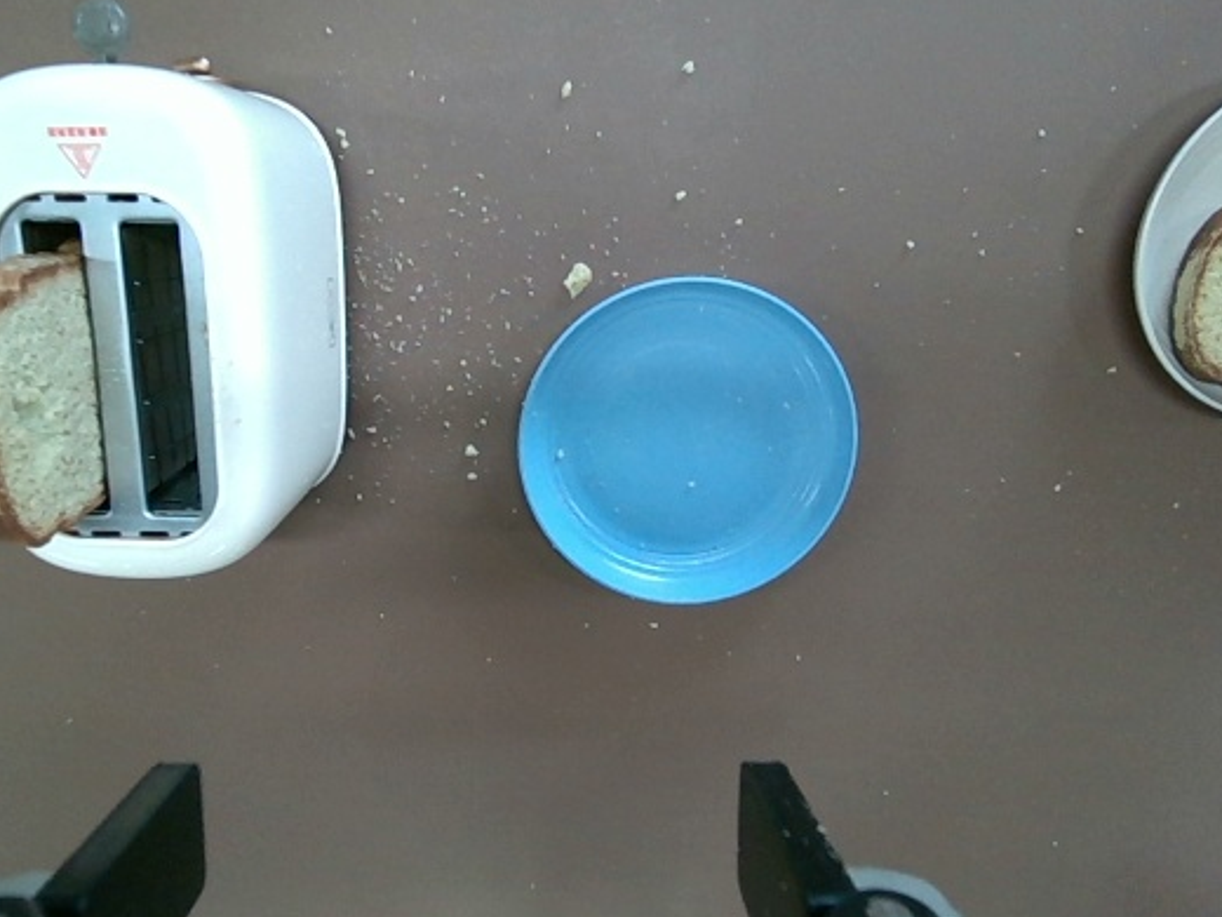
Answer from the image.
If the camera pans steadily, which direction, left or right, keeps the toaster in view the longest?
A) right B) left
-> B
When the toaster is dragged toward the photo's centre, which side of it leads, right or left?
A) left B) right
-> B
